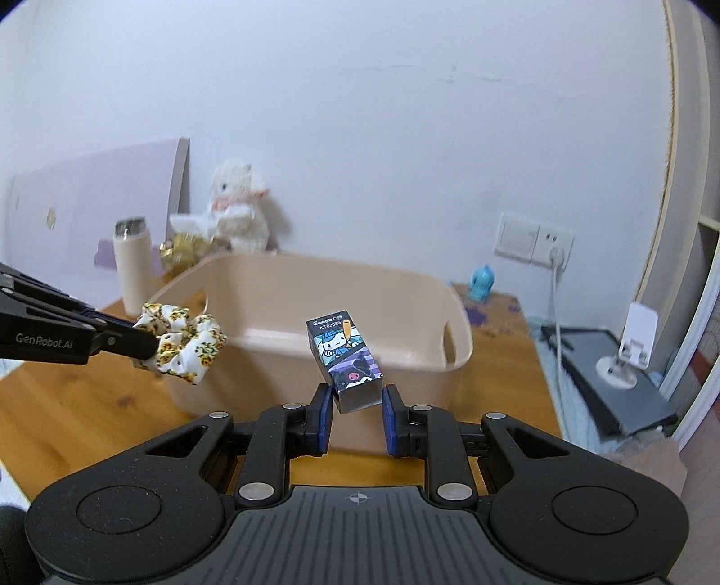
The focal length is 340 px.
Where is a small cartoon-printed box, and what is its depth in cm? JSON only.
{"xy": [346, 362], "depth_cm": 14.3}
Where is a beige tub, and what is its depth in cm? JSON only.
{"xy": [411, 319], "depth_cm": 42.2}
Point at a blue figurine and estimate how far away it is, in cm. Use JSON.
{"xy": [481, 283], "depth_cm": 62.6}
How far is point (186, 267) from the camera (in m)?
0.595
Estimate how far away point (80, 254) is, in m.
0.845
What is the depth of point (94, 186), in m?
0.765
